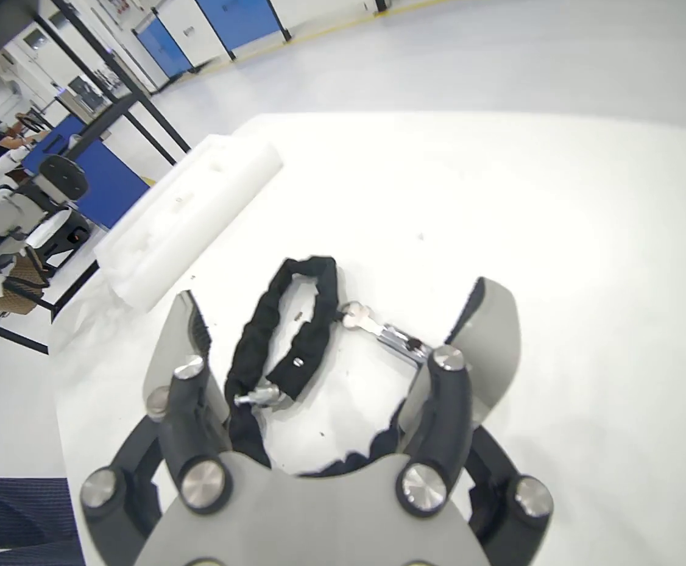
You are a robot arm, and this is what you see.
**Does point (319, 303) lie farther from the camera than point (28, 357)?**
No.

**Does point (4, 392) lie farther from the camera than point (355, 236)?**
Yes.

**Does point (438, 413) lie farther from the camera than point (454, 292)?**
No.

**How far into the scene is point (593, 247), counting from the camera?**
20.7 centimetres.

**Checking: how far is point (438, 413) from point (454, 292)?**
16.8 centimetres.

